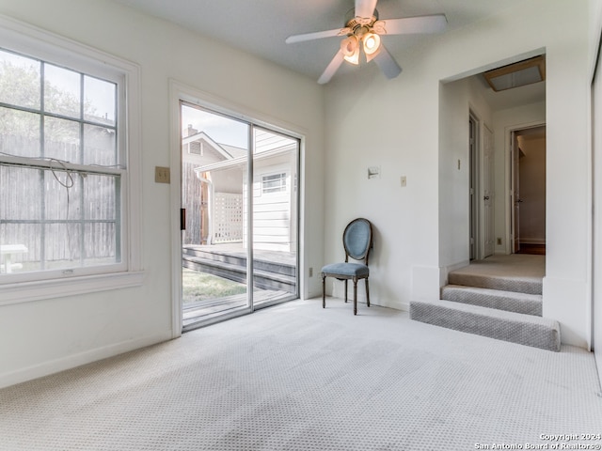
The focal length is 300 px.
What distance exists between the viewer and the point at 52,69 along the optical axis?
6.75 ft

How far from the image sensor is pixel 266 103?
3289mm

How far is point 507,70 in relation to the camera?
3359 mm

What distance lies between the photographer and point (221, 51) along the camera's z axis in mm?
2895

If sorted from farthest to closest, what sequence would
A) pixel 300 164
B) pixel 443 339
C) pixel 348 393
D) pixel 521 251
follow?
1. pixel 521 251
2. pixel 300 164
3. pixel 443 339
4. pixel 348 393

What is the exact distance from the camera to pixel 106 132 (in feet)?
7.54

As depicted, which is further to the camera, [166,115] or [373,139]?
[373,139]

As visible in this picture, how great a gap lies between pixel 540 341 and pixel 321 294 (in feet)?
7.55

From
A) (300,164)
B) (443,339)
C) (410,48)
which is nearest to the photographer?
(443,339)

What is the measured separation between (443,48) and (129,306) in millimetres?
3637

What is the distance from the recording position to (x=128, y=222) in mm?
2326

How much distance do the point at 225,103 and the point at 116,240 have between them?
1562mm

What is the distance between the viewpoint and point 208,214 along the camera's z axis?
127 inches

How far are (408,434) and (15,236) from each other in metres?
2.52

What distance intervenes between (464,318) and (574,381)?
2.86 feet

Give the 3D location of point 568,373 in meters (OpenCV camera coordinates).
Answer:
(1.67, 0.92, 1.89)

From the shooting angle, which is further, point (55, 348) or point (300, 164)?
point (300, 164)

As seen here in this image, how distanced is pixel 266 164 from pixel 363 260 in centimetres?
174

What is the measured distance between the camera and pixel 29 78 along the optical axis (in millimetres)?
1971

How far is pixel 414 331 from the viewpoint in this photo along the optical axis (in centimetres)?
267

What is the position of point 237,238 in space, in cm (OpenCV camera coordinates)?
(-71, 14, 340)

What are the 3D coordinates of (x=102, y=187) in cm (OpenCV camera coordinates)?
(-148, -28, 226)

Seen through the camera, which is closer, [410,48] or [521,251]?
[410,48]
